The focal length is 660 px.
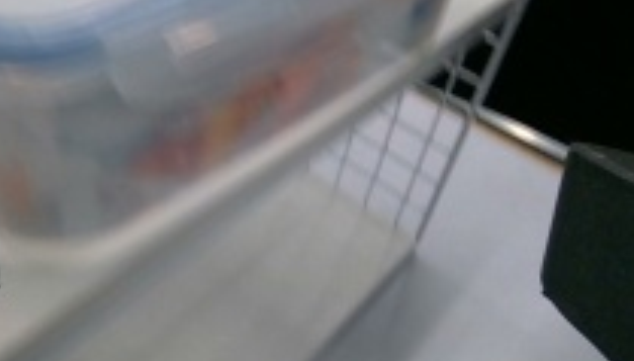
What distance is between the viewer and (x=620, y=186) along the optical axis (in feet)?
0.30

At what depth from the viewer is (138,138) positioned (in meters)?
0.14

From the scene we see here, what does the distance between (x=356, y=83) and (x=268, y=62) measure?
2.60 inches

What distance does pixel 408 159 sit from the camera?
54.0 cm

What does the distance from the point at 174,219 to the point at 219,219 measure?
0.061 feet

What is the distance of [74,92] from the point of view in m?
0.12

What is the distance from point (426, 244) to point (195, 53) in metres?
0.36

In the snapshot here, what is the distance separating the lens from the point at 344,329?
15.62 inches

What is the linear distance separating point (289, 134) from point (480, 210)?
0.34m

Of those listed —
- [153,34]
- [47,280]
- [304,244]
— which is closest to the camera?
[153,34]

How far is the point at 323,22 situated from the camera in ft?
0.59

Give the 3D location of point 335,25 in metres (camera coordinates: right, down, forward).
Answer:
(0.004, -0.043, 0.186)

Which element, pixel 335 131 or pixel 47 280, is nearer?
pixel 47 280

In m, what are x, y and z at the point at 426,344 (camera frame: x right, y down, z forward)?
(0.065, 0.100, 0.412)

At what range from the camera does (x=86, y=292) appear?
15.3 centimetres

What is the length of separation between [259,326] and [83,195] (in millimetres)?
249

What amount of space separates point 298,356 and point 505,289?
0.539 ft

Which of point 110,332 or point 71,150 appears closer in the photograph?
point 71,150

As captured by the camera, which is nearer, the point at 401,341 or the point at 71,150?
the point at 71,150

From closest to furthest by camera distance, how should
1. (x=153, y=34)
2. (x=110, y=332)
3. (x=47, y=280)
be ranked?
1. (x=153, y=34)
2. (x=47, y=280)
3. (x=110, y=332)

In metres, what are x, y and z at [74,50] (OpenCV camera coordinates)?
(-0.043, -0.023, 0.113)

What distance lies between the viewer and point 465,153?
1.851 feet

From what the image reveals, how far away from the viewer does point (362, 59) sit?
21.9cm
